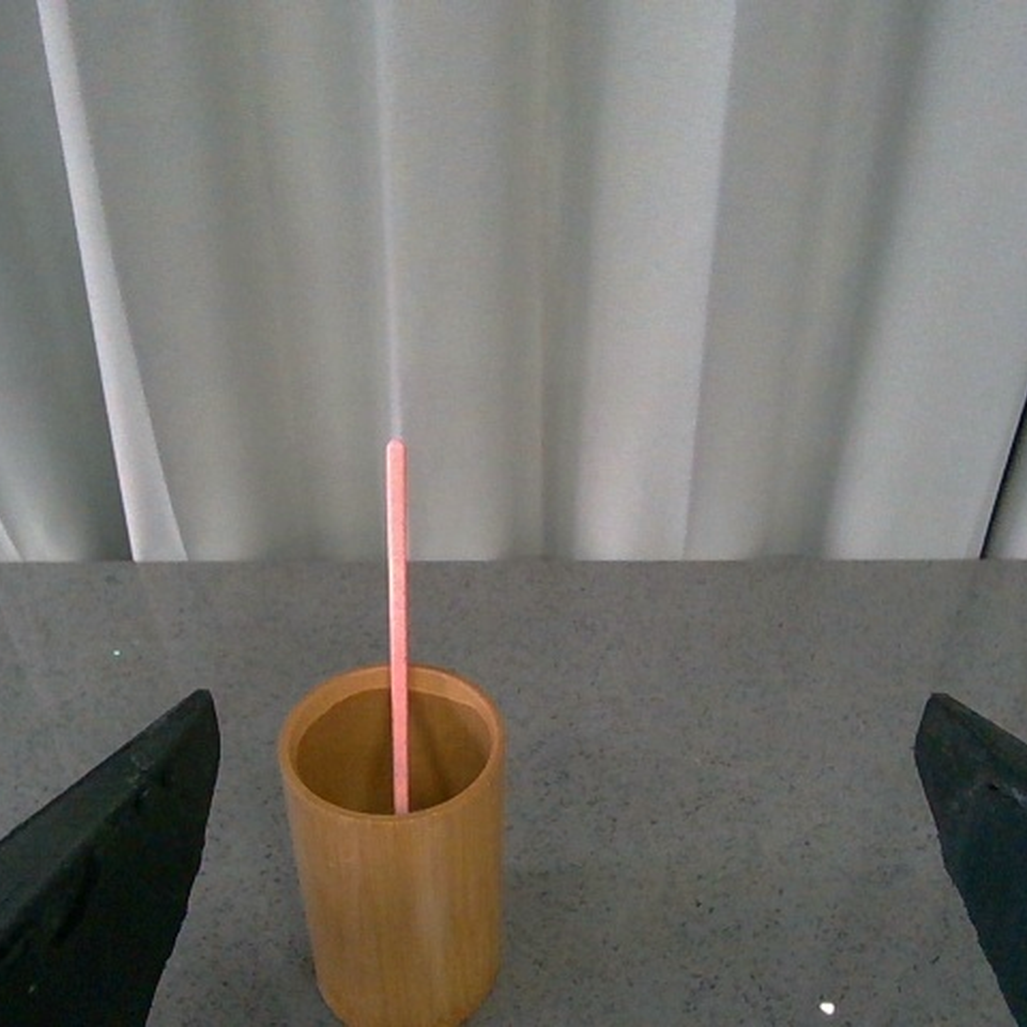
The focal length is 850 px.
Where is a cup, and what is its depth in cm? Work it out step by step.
Location: (401, 888)
Edge pixels: (294, 846), (499, 846)
Size in pixels = 499 - 294 = 205 px
Physical size ≈ 7.4 cm
Distance = focal length × physical size / size in pixels = 850 × 7.4 / 205 = 30.7 cm
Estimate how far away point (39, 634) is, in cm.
58.5
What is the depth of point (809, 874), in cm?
40.8
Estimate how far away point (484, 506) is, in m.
0.643
